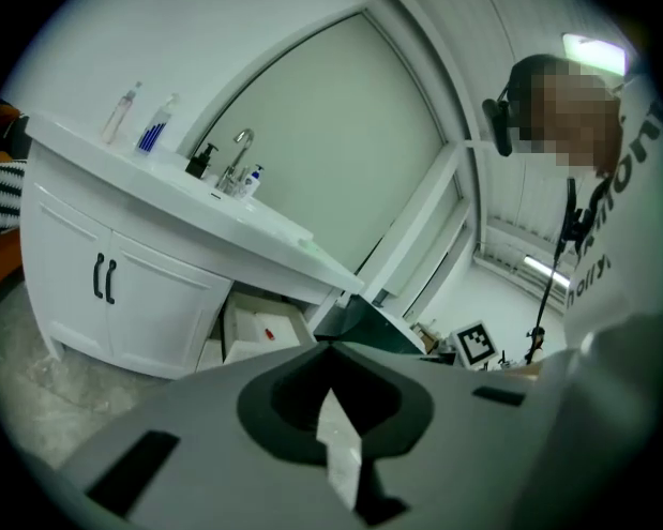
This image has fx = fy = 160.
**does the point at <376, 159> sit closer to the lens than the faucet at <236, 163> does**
no

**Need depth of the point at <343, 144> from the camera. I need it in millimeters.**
The point at <343, 144> appears at a camera distance of 941mm.

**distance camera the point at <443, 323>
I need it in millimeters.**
Measured from the camera, the point at <443, 323> is 3242mm away.

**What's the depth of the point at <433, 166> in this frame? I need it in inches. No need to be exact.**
In camera coordinates, the point at <433, 166> has a depth of 56in.

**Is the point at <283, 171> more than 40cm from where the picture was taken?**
yes

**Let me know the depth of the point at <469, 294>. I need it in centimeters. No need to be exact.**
The point at <469, 294> is at a depth of 310cm.

